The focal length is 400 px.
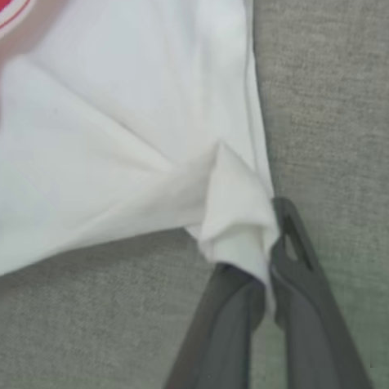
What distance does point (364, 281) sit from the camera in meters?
0.12

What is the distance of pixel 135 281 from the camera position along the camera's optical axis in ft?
0.48

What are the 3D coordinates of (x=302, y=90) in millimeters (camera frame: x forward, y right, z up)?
(132, 37, 36)

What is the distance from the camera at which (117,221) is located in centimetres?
13.9

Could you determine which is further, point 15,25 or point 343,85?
point 15,25

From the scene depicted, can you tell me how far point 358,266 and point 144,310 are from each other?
0.246 ft

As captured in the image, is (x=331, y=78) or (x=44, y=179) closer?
(x=331, y=78)

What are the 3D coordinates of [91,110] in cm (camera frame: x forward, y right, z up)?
(14.8, -3.6, 3.0)

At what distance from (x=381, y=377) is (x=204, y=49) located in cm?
12.3

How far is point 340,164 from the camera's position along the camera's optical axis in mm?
126

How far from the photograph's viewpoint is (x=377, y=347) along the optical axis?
0.388 feet

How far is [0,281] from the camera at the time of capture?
0.16 m

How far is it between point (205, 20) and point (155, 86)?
1.16 inches

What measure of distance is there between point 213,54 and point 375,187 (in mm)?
71

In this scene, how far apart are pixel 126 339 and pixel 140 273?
2.4cm

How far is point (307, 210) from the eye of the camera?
0.13 m

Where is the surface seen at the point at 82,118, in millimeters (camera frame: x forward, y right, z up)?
(149, -39, 27)

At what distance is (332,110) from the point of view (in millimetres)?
128

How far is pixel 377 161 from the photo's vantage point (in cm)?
12.3

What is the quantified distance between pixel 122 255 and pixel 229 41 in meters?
0.08

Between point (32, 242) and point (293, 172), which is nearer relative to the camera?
point (293, 172)
